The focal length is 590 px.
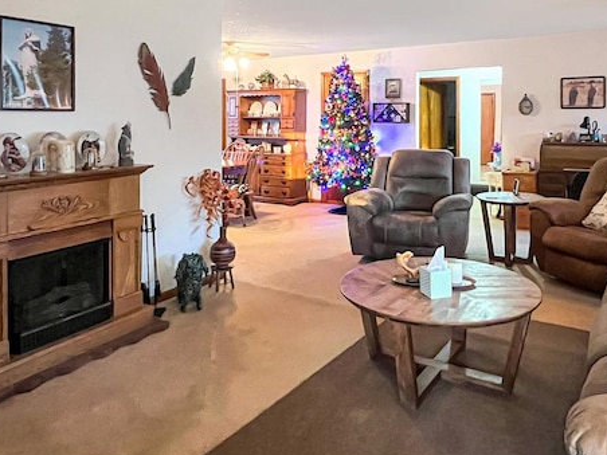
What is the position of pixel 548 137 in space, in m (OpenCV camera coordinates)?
(2.96, -1.09, 7.08)

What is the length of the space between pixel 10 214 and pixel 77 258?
0.58m

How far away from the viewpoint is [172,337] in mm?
3653

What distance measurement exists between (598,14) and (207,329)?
4766 millimetres

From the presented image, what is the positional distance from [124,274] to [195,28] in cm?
199

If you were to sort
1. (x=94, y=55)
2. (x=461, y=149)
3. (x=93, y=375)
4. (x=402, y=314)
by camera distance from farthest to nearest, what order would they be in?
(x=461, y=149) → (x=94, y=55) → (x=93, y=375) → (x=402, y=314)

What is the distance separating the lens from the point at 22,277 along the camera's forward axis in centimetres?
318

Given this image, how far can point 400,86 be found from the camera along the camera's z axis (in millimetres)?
8259

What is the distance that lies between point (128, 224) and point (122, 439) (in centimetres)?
162

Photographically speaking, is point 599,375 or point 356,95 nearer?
point 599,375

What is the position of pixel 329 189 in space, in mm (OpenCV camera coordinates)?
(407, -585, 9107)

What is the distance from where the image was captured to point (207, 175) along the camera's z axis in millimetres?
4600

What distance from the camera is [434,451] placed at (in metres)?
2.35

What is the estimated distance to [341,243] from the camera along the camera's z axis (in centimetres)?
624

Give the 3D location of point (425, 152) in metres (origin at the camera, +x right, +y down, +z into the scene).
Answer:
(1.21, -0.75, 5.84)

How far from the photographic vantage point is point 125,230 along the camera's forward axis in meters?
3.75

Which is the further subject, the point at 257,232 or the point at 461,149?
the point at 461,149

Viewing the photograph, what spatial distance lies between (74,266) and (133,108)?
47.1 inches

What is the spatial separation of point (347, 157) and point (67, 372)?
230 inches

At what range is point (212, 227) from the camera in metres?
4.88

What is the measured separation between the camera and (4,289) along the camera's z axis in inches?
119

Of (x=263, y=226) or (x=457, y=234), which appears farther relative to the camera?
(x=263, y=226)

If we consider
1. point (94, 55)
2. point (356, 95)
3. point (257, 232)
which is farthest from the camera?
point (356, 95)
